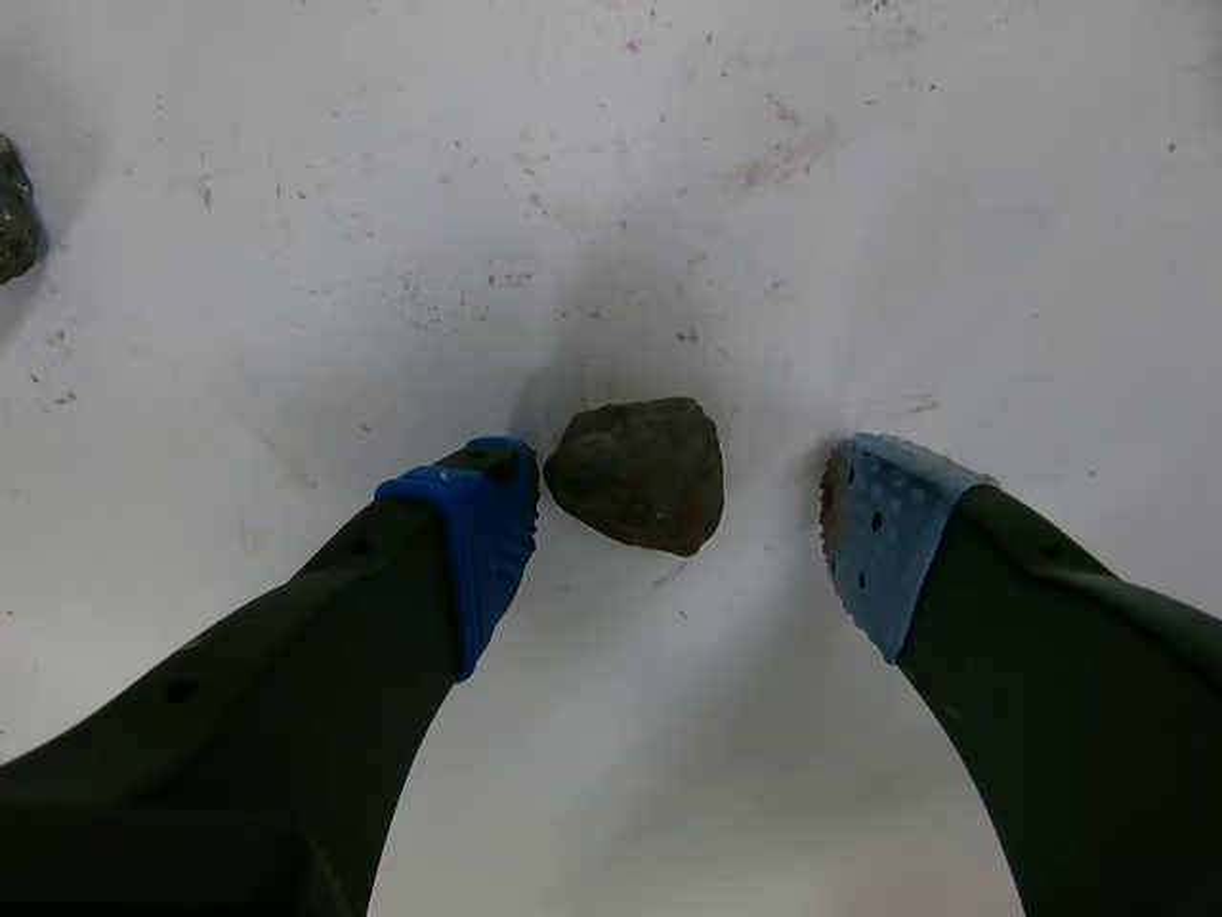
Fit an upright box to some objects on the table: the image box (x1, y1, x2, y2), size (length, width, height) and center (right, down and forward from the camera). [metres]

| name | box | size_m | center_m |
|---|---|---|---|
| dark brown rock | [544, 397, 724, 556] | [0.024, 0.020, 0.019] | [0.005, -0.001, 0.106] |

